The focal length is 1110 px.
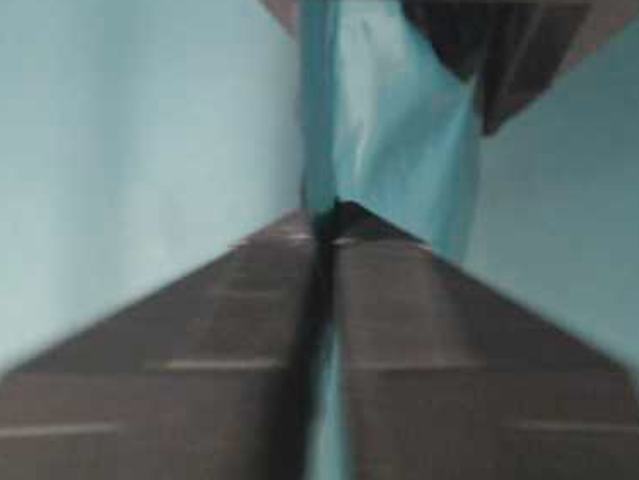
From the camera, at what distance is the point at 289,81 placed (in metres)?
0.312

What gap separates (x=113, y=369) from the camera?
9.4cm

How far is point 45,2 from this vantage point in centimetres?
31.0

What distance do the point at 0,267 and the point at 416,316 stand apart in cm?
27.4

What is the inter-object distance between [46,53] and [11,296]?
0.087 m

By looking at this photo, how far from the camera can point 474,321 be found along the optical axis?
0.103 meters

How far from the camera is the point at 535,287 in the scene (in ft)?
1.087

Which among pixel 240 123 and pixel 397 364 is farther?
pixel 240 123

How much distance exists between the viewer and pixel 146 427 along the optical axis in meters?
0.084

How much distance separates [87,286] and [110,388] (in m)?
0.271

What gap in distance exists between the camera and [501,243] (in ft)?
1.069

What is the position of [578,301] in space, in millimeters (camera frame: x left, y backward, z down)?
(-77, -332, 18)

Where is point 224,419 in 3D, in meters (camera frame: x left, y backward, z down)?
(0.007, -0.087, 0.014)

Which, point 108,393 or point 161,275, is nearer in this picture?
point 108,393

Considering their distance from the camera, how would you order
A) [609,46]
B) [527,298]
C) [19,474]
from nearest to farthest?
1. [19,474]
2. [609,46]
3. [527,298]

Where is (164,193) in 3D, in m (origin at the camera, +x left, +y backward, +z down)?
(0.046, -0.335, -0.014)

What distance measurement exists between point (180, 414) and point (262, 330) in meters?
0.020

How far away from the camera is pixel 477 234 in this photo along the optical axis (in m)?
0.325

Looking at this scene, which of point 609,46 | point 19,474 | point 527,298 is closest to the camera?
point 19,474

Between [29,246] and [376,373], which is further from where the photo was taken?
[29,246]

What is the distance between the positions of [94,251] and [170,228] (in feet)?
0.088

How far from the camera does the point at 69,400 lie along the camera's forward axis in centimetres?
8.8

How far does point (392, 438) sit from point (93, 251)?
0.276 meters
